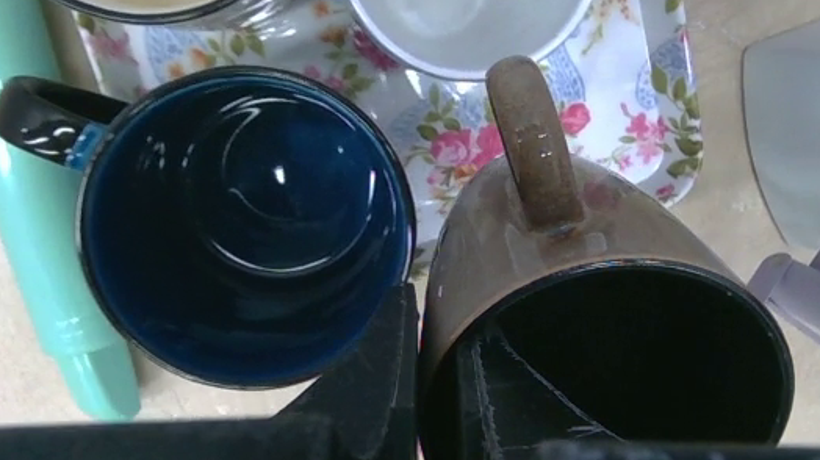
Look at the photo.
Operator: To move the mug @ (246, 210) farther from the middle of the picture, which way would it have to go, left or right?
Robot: left
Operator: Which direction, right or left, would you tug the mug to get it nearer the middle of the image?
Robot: right
